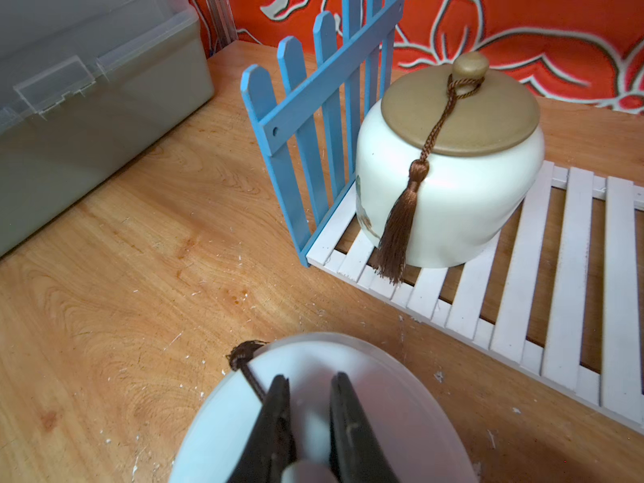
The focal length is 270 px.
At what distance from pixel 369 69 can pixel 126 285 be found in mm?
321

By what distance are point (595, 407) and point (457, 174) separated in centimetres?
16.9

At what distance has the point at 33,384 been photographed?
0.232 m

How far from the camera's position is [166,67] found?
0.373 metres

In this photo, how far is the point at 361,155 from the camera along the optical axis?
0.203 meters

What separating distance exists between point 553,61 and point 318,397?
20.16 inches

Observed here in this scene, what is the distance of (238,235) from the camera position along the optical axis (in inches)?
11.86

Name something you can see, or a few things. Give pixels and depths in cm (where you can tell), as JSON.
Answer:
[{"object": "pale-blue canister", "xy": [392, 417]}, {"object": "shelf", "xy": [559, 272], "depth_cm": 23.0}, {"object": "cream canister", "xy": [450, 188], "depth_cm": 16.8}]

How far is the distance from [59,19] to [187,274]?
0.302m

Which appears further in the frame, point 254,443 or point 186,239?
point 186,239

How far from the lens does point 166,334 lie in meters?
0.247

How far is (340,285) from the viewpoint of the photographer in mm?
260

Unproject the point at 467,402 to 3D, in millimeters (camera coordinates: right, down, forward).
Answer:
(104, 108, 202)

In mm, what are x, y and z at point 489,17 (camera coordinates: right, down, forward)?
(236, -295, 386)

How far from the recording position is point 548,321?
22.4 centimetres

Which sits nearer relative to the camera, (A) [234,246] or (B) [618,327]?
(B) [618,327]

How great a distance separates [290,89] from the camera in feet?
0.566
